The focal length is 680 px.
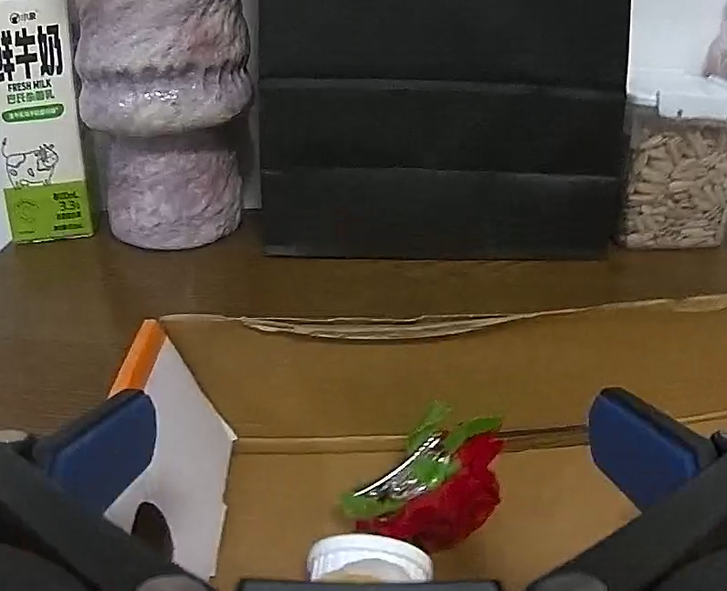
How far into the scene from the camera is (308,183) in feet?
1.536

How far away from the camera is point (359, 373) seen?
285mm

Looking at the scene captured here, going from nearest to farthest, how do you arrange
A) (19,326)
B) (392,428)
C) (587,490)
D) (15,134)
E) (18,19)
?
(587,490)
(392,428)
(19,326)
(18,19)
(15,134)

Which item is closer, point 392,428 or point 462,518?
point 462,518

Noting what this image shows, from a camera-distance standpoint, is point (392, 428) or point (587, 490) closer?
point (587, 490)

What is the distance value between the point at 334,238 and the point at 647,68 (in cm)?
30.8

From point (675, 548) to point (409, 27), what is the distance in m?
0.408

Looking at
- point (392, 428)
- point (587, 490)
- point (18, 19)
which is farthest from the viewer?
point (18, 19)

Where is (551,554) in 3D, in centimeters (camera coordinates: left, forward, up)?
(-7.2, 24.6, -10.2)

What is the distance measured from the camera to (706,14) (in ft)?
1.650

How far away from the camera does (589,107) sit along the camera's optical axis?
1.424ft

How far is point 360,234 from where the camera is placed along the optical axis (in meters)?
0.481

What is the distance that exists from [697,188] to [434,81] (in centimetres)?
21.7

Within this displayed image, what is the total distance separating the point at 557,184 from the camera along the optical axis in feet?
1.505

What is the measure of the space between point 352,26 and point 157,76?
135 millimetres

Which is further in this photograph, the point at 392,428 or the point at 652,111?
the point at 652,111

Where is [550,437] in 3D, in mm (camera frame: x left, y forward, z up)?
(-86, 304, -67)

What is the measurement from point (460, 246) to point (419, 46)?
0.143 meters

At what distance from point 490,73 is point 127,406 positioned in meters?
0.369

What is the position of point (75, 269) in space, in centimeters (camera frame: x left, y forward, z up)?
(21.2, 47.0, 1.5)

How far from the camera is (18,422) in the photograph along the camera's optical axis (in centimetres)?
31.6

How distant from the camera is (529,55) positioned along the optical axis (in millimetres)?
423

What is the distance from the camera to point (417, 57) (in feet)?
1.412
